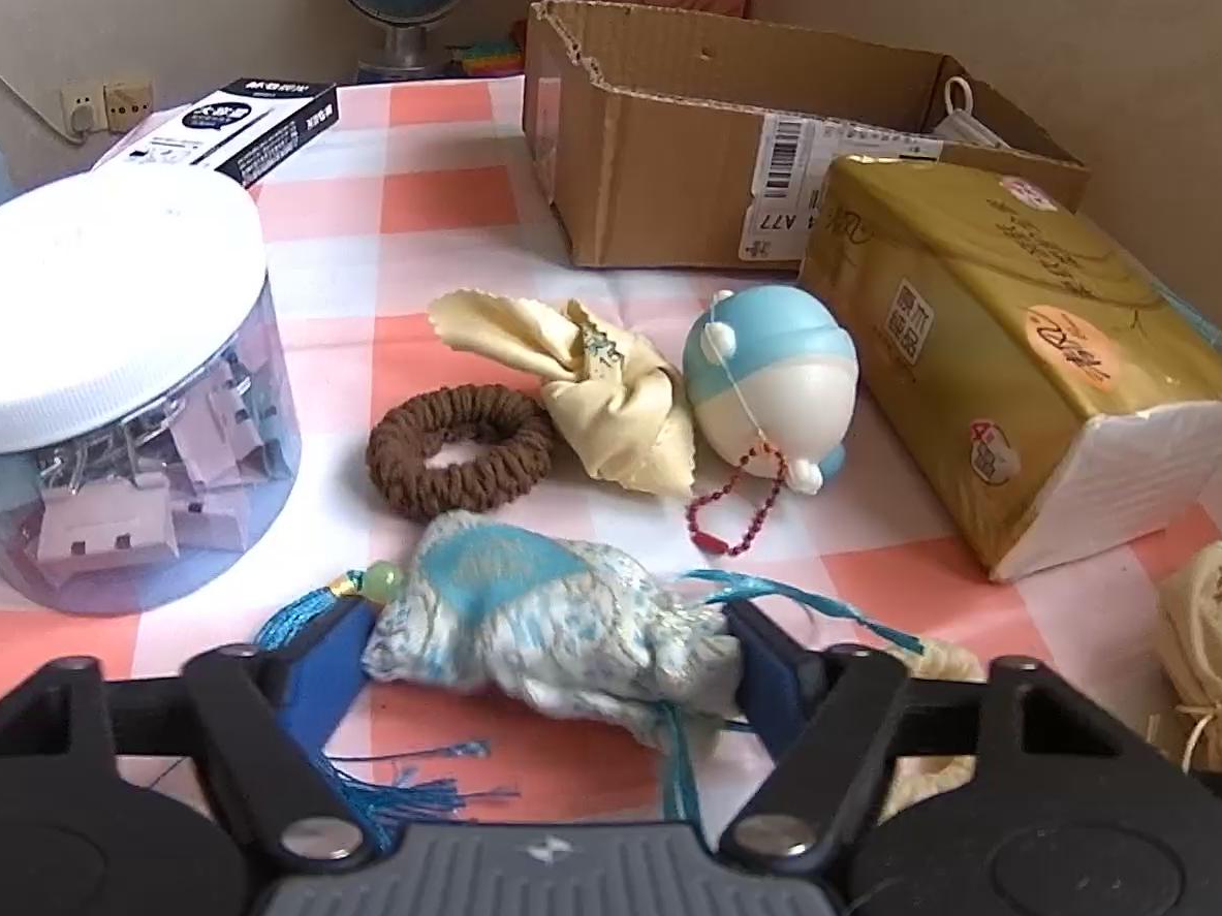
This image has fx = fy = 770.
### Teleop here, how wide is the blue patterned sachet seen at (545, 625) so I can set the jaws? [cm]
About 3.3 cm.

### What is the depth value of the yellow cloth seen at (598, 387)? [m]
Roughly 0.188 m.

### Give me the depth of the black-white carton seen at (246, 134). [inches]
I'd say 12.5 in.

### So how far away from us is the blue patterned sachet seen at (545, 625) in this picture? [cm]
Around 13.2 cm.

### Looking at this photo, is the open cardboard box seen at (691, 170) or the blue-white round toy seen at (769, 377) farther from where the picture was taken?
It's the open cardboard box.

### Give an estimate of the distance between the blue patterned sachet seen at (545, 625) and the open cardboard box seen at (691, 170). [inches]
Roughly 6.7 in.

